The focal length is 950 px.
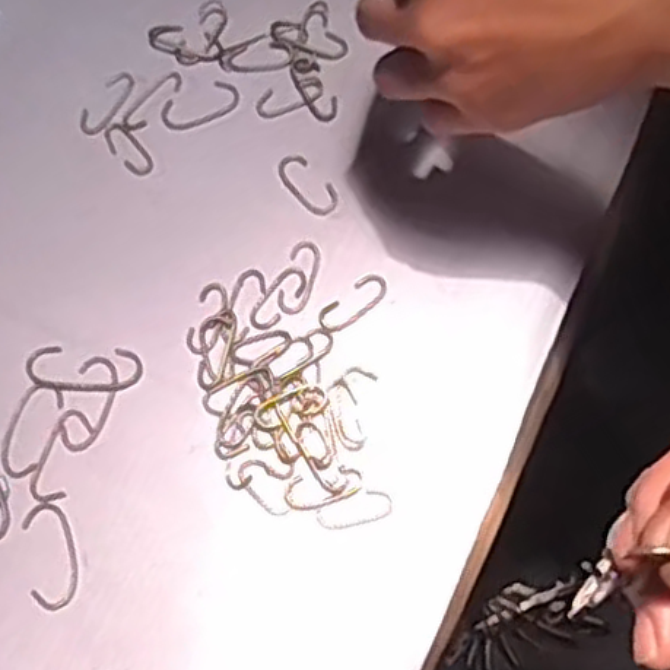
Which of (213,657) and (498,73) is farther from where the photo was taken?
(213,657)

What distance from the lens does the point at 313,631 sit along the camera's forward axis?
14.08 inches

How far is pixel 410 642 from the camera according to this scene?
35.5 centimetres

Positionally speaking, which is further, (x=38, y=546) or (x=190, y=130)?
(x=190, y=130)

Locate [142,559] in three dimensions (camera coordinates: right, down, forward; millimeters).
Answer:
(-76, 88, 370)

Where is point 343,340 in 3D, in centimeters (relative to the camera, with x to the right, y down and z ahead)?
(0.4, 0.2, 39.5)

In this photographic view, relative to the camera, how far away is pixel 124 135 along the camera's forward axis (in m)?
0.430

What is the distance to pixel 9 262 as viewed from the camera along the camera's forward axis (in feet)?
1.347

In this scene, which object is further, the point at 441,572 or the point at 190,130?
the point at 190,130

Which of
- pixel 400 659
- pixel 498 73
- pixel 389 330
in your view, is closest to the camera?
pixel 498 73

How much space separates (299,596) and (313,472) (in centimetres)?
4.8

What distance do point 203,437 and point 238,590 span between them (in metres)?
0.062

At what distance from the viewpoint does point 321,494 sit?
37.5 cm

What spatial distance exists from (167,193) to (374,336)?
0.113m

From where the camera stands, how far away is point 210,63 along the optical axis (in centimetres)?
44.0

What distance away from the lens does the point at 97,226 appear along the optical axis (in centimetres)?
41.4

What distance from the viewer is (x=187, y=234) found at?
16.24 inches

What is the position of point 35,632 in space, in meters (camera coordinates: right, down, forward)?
(-0.115, 0.114, 0.360)

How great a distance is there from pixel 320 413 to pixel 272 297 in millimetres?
55

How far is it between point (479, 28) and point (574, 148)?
0.146 metres

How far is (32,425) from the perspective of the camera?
387mm

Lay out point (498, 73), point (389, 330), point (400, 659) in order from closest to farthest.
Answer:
point (498, 73) → point (400, 659) → point (389, 330)

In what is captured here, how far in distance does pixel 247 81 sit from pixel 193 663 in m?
0.254
